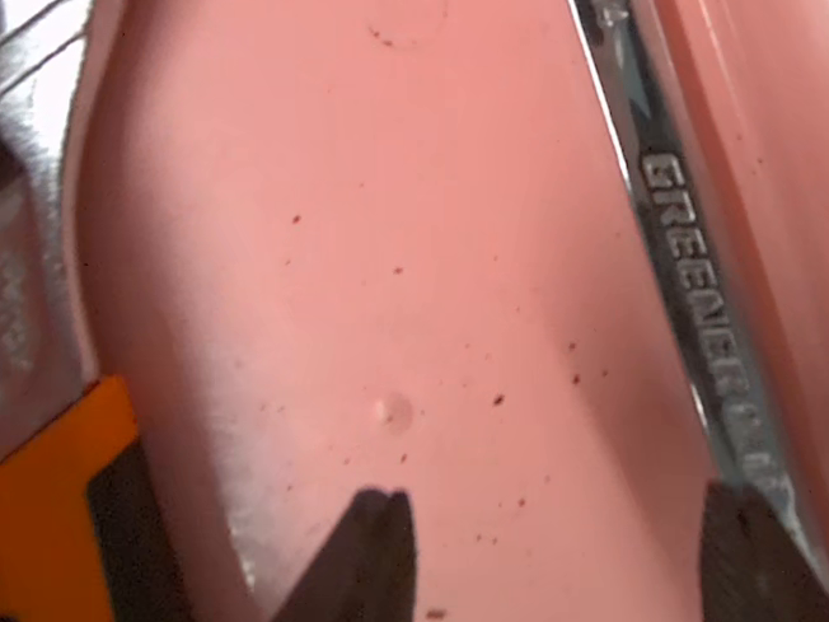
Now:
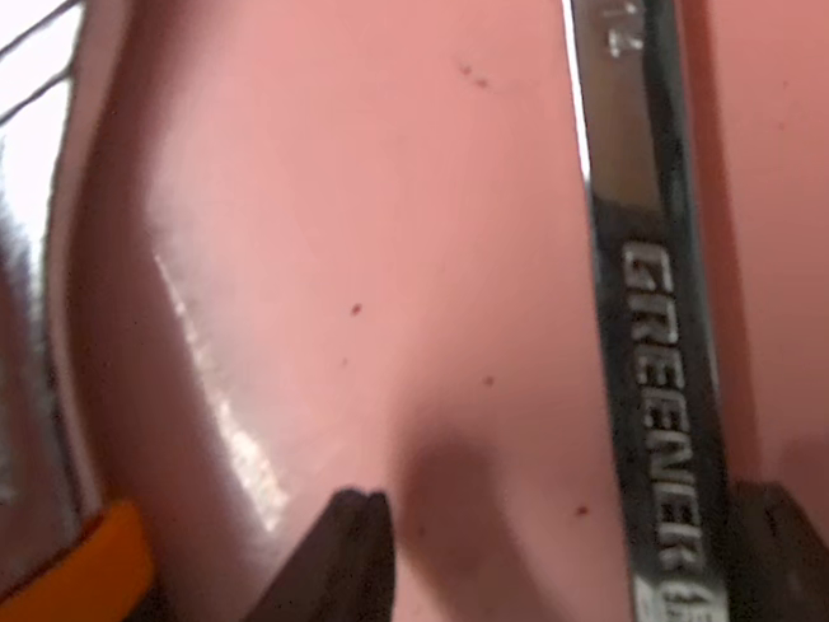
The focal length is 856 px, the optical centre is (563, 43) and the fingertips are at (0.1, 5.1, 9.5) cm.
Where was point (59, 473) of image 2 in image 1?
[65, 348]
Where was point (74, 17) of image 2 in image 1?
out of view
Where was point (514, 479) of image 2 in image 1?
[418, 348]
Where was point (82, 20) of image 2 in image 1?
out of view
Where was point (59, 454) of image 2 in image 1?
[65, 333]
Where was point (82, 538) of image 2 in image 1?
[82, 398]
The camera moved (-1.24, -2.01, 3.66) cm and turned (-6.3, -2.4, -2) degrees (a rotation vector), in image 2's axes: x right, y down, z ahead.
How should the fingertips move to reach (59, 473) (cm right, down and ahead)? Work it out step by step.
Match in image 1: (65, 348)
Lens distortion: small
Without the rotation = (65, 348) rotated by (6.3, 2.4, 2) degrees = (118, 224)
Parallax in y = 224 - 473 = -249 px
Pixels from centre = 224 - 43 = 181 px
Depth = (focal length × move down - pixels from centre × move ahead) / parallax = (856 × (-2.01) - 181 × 3.66) / (-249) = (-1720.56 - 662.46) / (-249) = -2383.02 / (-249) = 9.6 cm
Right of the camera ≈ -5.6 cm
Down from the camera ≈ 4.5 cm
From the fingertips = (right, down, depth) - fingertips = (-5.6, 4.5, 9.6) - (0.1, 5.1, 9.5) = (-5.7, -0.6, 0.1) cm
Between the fingers? no
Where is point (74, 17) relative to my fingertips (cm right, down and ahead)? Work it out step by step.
Match in image 1: out of view, so can't triangulate
Depth by eye ≈ 8.8 cm
Right of the camera = (x - centre x) × depth / focal length = (74 - 563) × 8.8 / 856 = -5.0 cm
Down from the camera = (y - centre y) × depth / focal length = (17 - 43) × 8.8 / 856 = -0.3 cm
From the fingertips = (right, down, depth) - fingertips = (-5.0, -0.3, 8.8) - (0.1, 5.1, 9.5) = (-5.1, -5.4, -0.7) cm
Between the fingers? no
